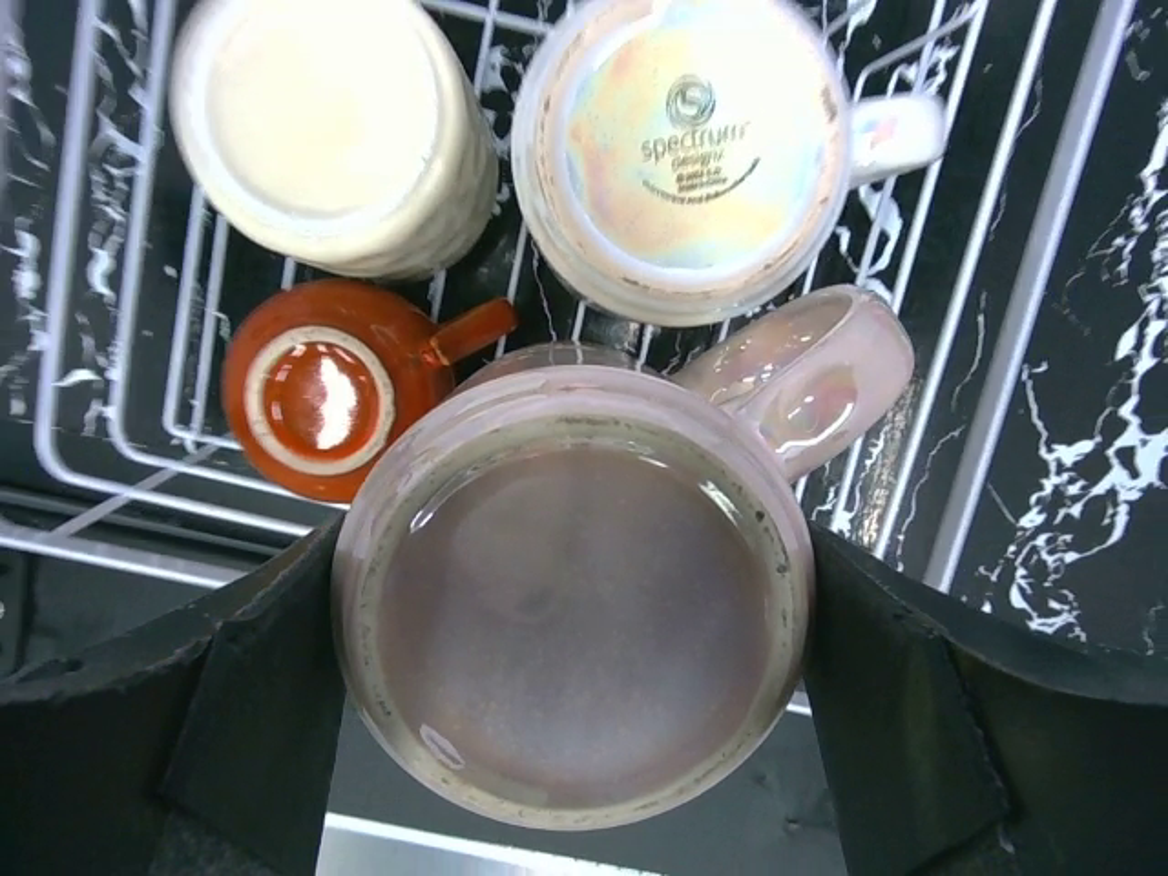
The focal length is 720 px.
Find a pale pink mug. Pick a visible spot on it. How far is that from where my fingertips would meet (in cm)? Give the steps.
Where the fingertips would meet: pixel (582, 539), depth ≈ 14.9 cm
Pale pink mug: pixel (575, 630), depth ≈ 11.5 cm
Forward = object depth - fingertip depth = 11.5 - 14.9 = -3.4 cm
Right of the fingertips ≈ -0.1 cm
Down from the fingertips ≈ 1.0 cm
Straight-line distance = sqrt(forward^2 + right^2 + down^2) = sqrt((-3.4)^2 + (-0.1)^2 + 1.0^2) = 3.5 cm
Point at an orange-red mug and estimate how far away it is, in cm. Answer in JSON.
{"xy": [312, 391], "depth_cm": 24.0}
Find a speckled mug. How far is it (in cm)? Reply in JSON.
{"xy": [685, 148], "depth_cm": 17.7}
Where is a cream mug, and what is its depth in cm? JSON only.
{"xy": [331, 119], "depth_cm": 19.9}
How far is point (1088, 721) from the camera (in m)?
0.06
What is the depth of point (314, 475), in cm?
24.6
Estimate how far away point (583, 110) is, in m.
0.17
